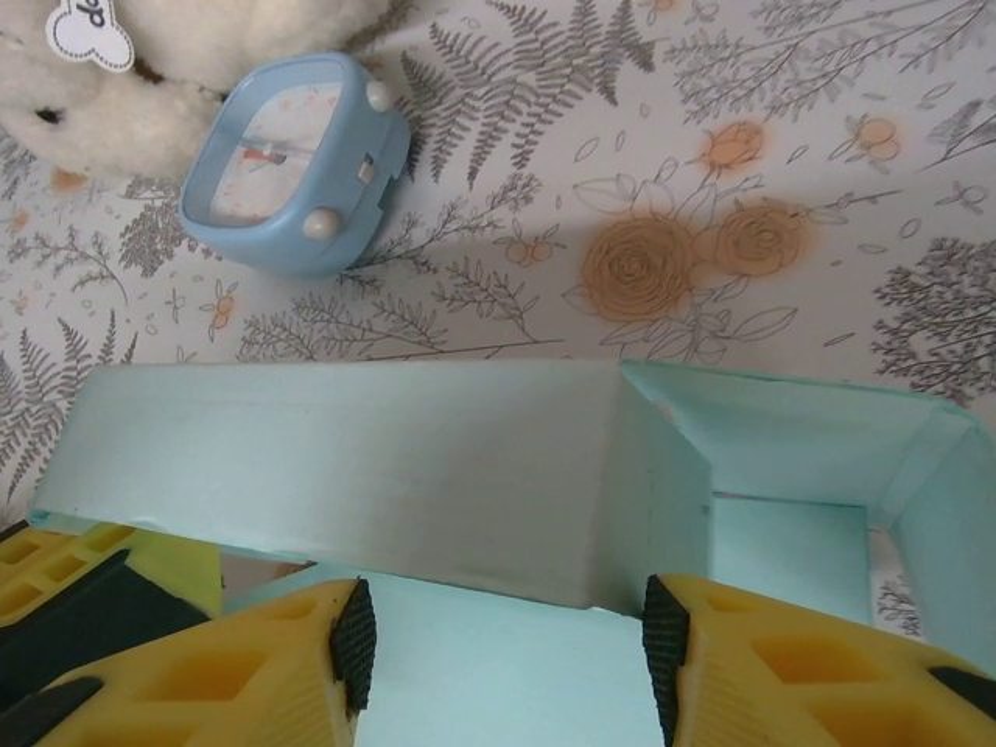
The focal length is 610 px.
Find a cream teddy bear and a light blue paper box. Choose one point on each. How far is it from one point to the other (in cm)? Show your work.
Cream teddy bear: at (95, 120), depth ≈ 29.1 cm
Light blue paper box: at (198, 447), depth ≈ 13.0 cm
Gap across the image ≈ 19.1 cm
Depth gap = 29.1 − 13.0 = 16.1 cm
Straight-line distance = √(gap across the image² + depth gap²) = √(19.1² + 16.1²) = 25.0 cm
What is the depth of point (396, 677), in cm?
21.0
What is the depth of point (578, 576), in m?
0.085
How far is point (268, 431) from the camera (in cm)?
12.4
